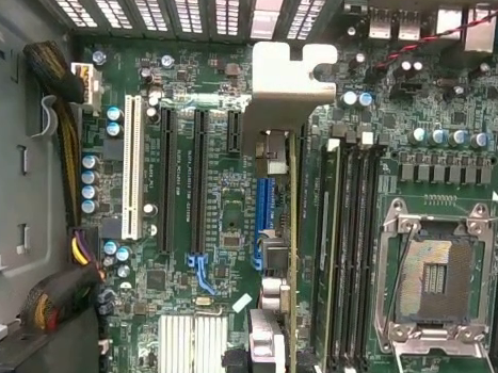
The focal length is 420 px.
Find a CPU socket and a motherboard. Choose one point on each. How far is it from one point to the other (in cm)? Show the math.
CPU socket: at (434, 256), depth ~ 27.5 cm
Motherboard: at (430, 148), depth ~ 27.0 cm
Offset across the image ~ 7.0 cm
Depth offset = 27.5 - 27.0 = 0.5 cm
Distance = sqrt(offset across the image**2 + depth offset**2) = sqrt(7.0**2 + 0.5**2) = 7.0 cm
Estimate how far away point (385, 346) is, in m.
0.282
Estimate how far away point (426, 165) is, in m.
0.265
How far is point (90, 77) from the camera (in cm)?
23.6
